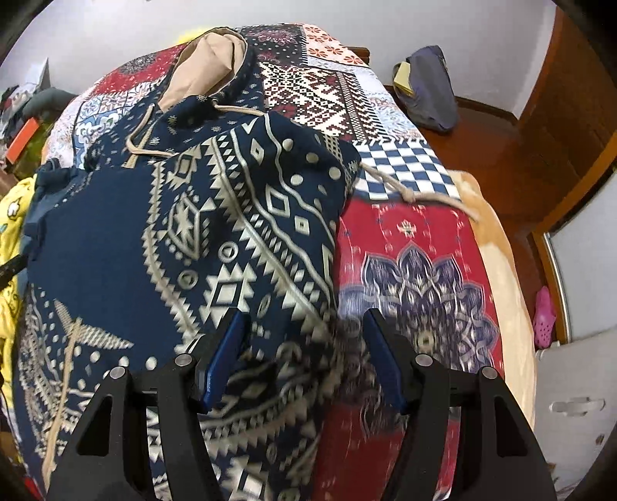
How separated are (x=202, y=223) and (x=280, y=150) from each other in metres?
0.065

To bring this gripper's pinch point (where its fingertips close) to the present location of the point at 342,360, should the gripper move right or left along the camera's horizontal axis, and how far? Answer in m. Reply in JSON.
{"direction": "right", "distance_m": 0.020}

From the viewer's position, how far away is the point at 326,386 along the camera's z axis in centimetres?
10.4

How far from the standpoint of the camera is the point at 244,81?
10.34 inches

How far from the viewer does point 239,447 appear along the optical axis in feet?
0.284

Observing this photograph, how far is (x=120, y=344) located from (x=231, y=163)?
148 mm

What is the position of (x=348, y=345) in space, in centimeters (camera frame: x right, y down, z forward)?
(2.5, 4.9, 12.2)

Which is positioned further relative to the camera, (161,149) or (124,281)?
(161,149)

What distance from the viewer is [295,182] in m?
0.142

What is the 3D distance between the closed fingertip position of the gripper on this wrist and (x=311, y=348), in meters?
0.028

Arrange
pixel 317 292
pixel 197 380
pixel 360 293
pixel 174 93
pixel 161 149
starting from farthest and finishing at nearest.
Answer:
pixel 174 93 → pixel 161 149 → pixel 360 293 → pixel 317 292 → pixel 197 380

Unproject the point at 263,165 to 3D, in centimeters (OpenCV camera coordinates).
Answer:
(-2.3, -5.4, 13.4)

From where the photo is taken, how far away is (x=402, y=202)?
0.545 feet

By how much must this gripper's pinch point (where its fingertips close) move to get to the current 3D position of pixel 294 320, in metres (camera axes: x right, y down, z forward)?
(-0.004, -0.008, -0.026)

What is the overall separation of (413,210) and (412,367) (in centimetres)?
12.5

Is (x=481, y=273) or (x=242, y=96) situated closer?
(x=481, y=273)

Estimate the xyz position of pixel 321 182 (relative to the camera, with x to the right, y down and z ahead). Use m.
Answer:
(0.012, -0.046, 0.143)

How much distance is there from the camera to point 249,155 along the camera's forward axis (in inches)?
5.20

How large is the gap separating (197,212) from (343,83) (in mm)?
330

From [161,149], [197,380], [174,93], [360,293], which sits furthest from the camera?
[174,93]

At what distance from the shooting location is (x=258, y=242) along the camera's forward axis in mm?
131

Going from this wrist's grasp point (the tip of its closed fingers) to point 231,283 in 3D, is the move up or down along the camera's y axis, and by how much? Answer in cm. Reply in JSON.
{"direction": "up", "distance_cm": 2.1}

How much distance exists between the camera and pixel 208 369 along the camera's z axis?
0.229 ft

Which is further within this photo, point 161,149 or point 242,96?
point 242,96

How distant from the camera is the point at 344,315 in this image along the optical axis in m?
0.128

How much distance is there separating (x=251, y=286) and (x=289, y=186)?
0.213 feet

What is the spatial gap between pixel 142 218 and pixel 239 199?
8.7cm
